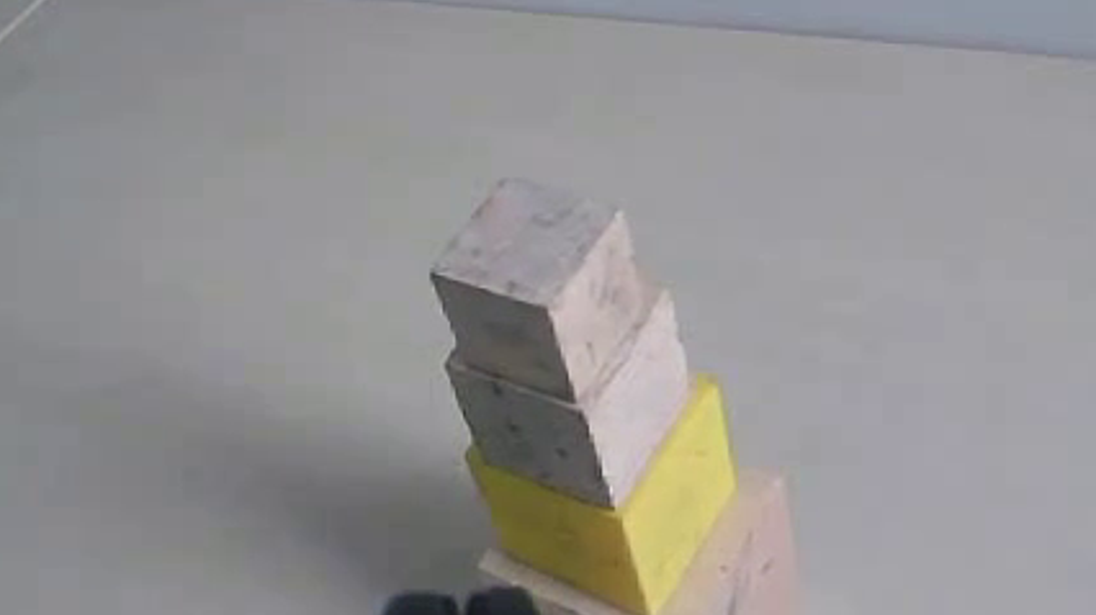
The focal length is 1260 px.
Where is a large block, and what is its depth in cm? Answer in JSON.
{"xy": [631, 551], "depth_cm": 38.5}
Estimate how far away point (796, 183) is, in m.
0.640
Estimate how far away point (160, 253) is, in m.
0.753
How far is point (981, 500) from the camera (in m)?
0.497
